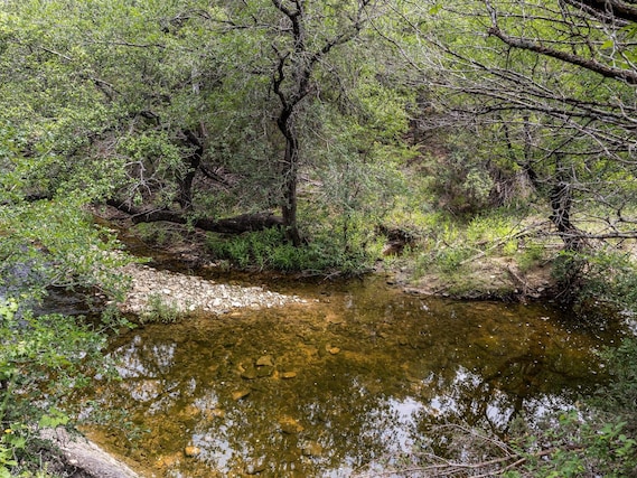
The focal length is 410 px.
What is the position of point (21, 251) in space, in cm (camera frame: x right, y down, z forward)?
(-264, 11, 360)

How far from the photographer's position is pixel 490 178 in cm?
1221

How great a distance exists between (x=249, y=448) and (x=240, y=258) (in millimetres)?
6134

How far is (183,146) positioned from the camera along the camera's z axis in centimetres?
982

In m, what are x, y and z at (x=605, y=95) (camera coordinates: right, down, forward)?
(3.48, -1.74, 4.99)

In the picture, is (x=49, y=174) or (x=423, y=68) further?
(x=49, y=174)

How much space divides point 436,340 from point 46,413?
235 inches

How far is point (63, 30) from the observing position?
8.18 metres

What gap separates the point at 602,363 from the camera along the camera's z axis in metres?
6.56

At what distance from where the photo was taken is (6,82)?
7900 mm

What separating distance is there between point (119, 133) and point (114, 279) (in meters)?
4.80

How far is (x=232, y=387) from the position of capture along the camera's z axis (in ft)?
18.9

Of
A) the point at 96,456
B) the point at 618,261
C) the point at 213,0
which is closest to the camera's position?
the point at 96,456

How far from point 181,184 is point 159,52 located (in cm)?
359

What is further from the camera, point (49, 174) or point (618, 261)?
point (49, 174)

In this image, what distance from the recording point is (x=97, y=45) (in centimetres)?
814

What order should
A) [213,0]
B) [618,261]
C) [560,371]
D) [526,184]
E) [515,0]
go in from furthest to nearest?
[526,184] → [213,0] → [560,371] → [618,261] → [515,0]

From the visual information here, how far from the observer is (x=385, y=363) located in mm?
6573

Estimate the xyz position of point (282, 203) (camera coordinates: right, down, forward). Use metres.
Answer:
(-0.87, -0.87, 9.83)

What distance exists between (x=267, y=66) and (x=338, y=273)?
16.4ft

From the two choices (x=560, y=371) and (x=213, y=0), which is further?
(x=213, y=0)

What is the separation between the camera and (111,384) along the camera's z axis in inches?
221

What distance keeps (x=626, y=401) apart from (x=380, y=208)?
6431 millimetres
